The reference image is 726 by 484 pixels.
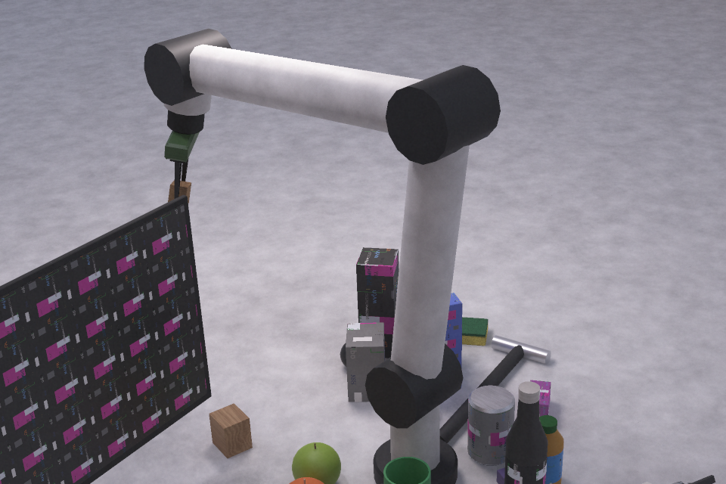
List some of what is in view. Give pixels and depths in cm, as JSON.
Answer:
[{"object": "block", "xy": [231, 430], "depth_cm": 167.2}, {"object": "bottle", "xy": [526, 440], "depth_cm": 145.7}]

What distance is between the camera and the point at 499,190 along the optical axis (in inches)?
103.08

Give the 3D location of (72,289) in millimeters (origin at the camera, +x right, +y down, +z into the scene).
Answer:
(-373, 61, 1320)

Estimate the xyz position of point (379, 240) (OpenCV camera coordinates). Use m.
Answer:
(0.038, -0.004, 2.388)

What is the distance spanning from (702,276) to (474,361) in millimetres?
596

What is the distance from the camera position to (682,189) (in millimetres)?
2584

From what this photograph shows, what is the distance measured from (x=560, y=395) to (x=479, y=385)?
0.143m

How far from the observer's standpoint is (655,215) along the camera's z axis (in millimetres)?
2456

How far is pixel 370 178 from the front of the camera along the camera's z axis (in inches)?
106.96

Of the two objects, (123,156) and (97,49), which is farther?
(97,49)

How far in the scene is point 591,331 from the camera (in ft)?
6.565

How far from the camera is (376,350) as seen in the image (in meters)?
1.769

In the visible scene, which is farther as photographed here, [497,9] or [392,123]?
[497,9]

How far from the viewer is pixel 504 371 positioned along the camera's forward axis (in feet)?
6.073

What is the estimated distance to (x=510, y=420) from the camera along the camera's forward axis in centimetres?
162.1

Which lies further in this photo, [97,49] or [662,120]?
[97,49]

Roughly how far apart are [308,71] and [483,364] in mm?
723

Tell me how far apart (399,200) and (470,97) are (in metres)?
1.299
